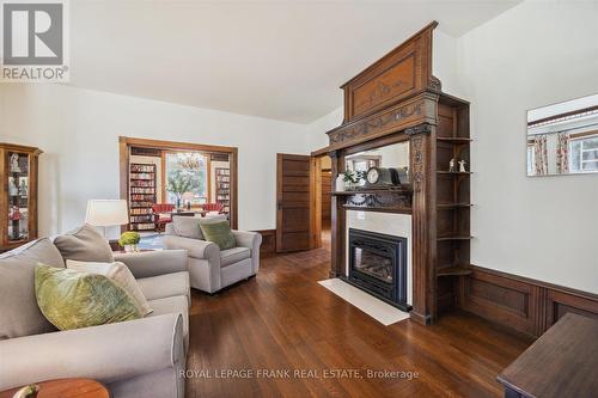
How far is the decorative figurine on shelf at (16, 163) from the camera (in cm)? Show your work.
Endpoints: (14, 152), (15, 173)
Real size ≈ 23.3 cm
Apparent size = √((15 - 14)² + (173 - 152)²) = 21 px
Focal length ≈ 250 px
Depth = focal length · real size / apparent size = 250 · 23.3 / 21 = 277.4 cm
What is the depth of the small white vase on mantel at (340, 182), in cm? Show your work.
Endpoints: (340, 173), (340, 191)
Real size ≈ 25.3 cm
Apparent size = 191 - 173 = 18 px
Depth = focal length · real size / apparent size = 250 · 25.3 / 18 = 351.4 cm
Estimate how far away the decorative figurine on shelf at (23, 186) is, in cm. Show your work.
Endpoints: (24, 177), (23, 196)
Real size ≈ 23.5 cm
Apparent size = √((24 - 23)² + (196 - 177)²) = 19 px
Depth = focal length · real size / apparent size = 250 · 23.5 / 19 = 309.2 cm
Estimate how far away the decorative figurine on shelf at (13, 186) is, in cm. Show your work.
Endpoints: (12, 176), (13, 196)
Real size ≈ 22.5 cm
Apparent size = √((13 - 12)² + (196 - 176)²) = 20 px
Depth = focal length · real size / apparent size = 250 · 22.5 / 20 = 281.2 cm
